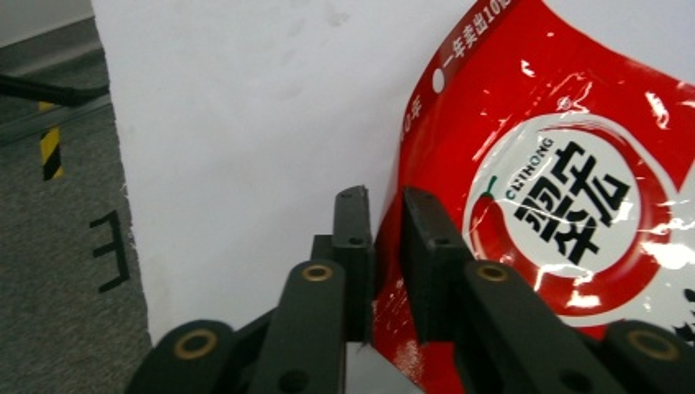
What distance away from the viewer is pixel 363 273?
7.8 centimetres

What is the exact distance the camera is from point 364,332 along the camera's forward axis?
0.263 ft

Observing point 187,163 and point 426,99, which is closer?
point 426,99

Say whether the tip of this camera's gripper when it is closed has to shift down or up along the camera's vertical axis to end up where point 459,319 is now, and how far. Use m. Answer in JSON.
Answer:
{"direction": "down", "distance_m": 0.018}

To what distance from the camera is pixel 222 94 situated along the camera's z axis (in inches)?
6.62

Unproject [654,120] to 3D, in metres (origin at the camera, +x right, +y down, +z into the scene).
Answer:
(0.117, -0.029, 0.134)

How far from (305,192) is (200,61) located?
3.91 inches

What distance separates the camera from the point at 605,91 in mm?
142

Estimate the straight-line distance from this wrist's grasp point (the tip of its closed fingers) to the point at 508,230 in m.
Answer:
0.045

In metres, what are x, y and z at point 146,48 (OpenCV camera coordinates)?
(-0.108, -0.080, 0.190)

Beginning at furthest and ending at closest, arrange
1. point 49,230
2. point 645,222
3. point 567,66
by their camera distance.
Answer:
point 49,230 → point 567,66 → point 645,222

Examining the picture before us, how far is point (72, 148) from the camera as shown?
99.1 cm

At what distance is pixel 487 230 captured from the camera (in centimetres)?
11.9

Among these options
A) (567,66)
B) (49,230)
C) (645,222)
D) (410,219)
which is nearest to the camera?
(410,219)

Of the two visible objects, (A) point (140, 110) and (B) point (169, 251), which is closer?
(B) point (169, 251)

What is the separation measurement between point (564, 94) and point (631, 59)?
0.122 ft

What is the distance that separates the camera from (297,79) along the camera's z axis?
0.553 ft

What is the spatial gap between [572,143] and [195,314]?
0.149 metres

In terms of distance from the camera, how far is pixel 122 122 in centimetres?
16.5

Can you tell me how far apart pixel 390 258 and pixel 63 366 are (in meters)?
0.930

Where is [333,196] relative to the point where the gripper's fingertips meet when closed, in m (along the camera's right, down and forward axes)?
(-0.015, -0.008, 0.023)

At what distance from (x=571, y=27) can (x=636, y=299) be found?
11.8 centimetres

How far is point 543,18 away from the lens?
0.512 ft

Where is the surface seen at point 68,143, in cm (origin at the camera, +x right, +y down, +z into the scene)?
(-79.5, -15.2, 100.1)

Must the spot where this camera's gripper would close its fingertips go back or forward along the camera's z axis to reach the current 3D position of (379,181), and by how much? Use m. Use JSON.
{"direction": "forward", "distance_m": 0.024}

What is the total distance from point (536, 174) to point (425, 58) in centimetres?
7.7

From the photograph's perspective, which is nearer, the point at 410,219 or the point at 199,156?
the point at 410,219
